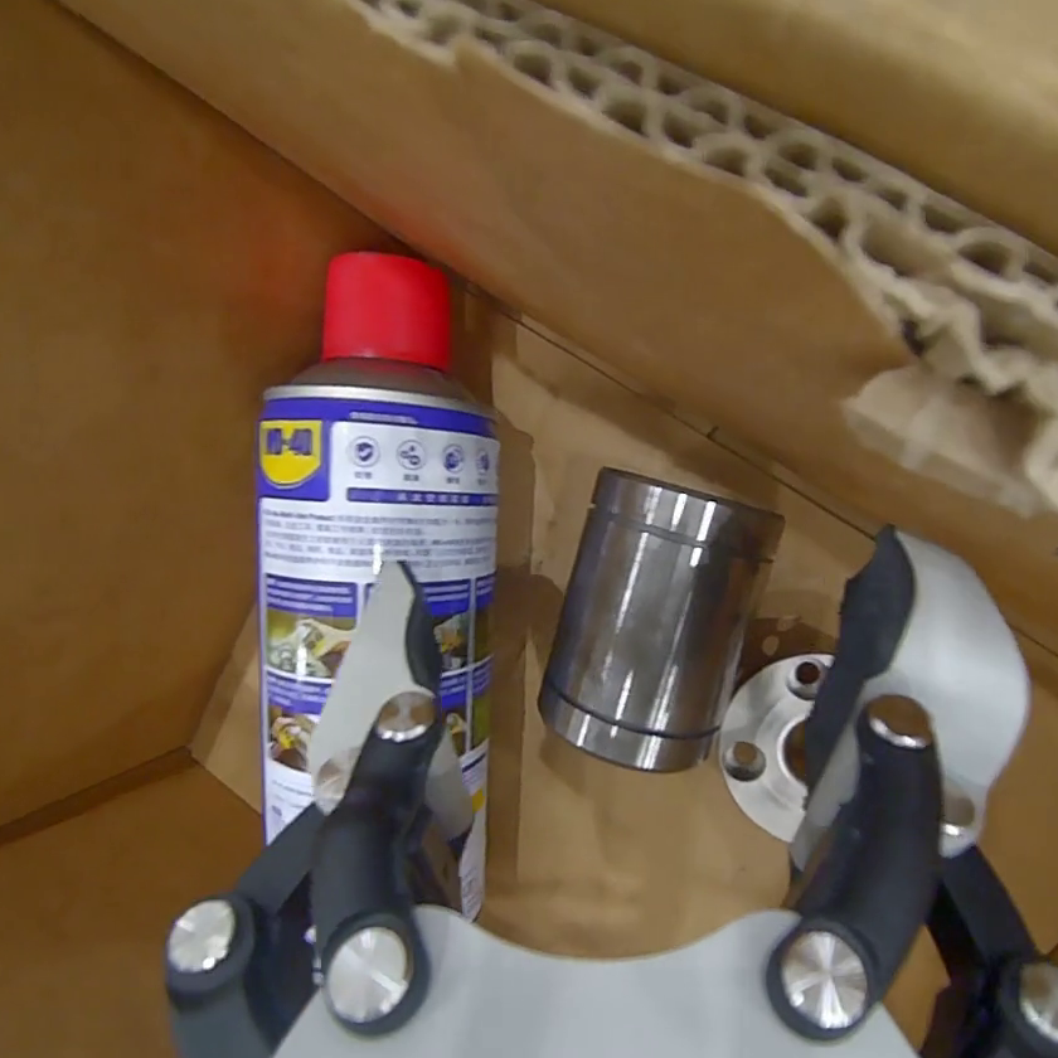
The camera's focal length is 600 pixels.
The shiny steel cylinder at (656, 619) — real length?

2.7 inches

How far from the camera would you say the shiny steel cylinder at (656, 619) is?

5.6 inches

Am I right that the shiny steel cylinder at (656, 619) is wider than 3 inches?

no

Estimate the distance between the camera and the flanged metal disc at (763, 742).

6.5 inches

